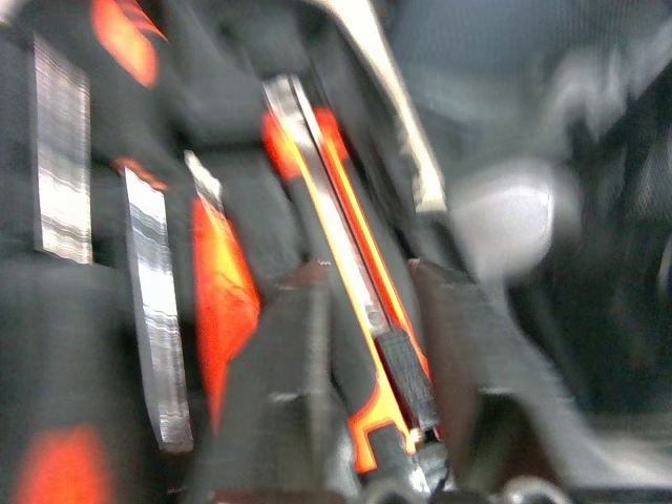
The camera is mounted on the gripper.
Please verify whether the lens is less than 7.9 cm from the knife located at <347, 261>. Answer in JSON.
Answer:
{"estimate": false}
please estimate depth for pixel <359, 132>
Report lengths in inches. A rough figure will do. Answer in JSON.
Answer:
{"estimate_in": 6}
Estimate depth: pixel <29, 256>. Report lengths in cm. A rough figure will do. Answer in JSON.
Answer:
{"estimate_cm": 11}
